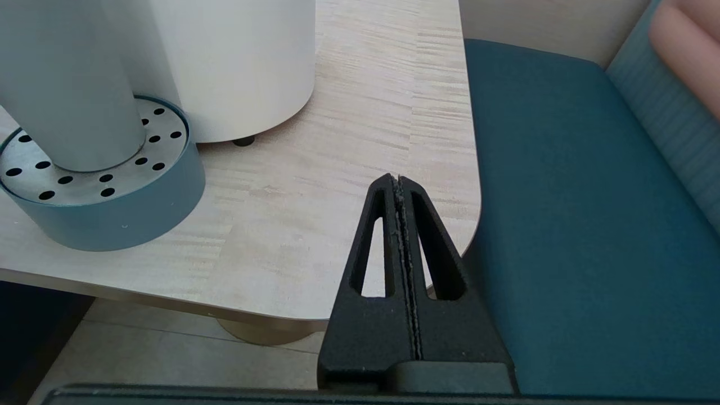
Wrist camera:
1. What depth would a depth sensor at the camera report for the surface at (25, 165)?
0.234 meters
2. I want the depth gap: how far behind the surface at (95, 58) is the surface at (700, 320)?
0.351 meters
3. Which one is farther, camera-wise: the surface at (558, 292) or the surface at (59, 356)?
The surface at (59, 356)
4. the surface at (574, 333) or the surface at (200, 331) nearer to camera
The surface at (574, 333)
